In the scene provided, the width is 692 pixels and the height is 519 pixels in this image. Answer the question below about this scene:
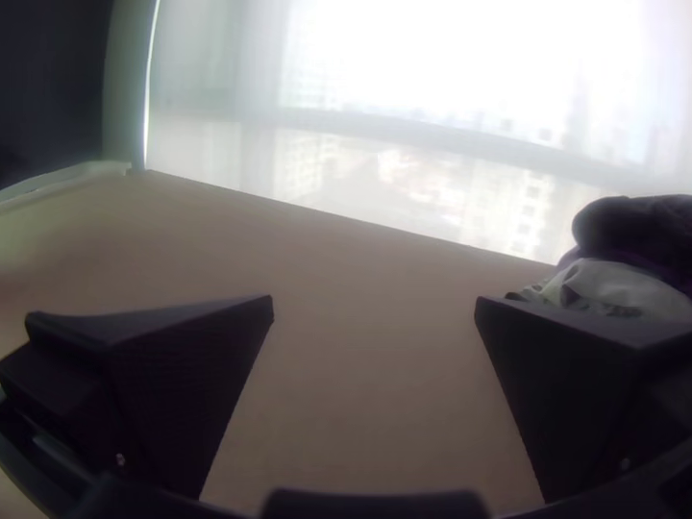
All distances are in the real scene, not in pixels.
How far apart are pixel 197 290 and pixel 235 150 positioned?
0.736 m

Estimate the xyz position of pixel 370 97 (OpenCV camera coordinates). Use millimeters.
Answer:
(55, -392, 733)

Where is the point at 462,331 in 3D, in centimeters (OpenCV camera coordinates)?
(12.1, 7.8, 32.9)

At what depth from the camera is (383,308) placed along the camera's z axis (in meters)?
0.360

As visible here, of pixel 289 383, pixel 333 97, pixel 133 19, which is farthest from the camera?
pixel 133 19

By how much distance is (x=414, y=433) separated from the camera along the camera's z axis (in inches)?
8.44

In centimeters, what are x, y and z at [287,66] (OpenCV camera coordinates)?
(-17.1, -51.8, 78.3)

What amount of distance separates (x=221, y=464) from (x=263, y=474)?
29mm

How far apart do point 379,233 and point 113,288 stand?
42.0 cm

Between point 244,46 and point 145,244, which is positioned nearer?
point 145,244

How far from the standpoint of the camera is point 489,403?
23.7 centimetres

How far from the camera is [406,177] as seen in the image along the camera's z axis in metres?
0.781

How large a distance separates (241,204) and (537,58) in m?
0.708

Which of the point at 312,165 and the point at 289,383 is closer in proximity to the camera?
the point at 289,383

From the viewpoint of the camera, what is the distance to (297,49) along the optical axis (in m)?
0.751

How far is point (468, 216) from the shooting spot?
0.751 meters

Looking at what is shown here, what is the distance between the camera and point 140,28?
983 mm

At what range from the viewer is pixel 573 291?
257 millimetres

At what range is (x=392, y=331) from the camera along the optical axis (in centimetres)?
32.6

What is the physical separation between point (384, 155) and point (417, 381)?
63.2 cm

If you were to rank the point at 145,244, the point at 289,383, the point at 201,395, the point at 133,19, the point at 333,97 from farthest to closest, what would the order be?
1. the point at 133,19
2. the point at 333,97
3. the point at 145,244
4. the point at 289,383
5. the point at 201,395

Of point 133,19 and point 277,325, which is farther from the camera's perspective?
point 133,19

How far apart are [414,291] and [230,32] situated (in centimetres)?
96.1
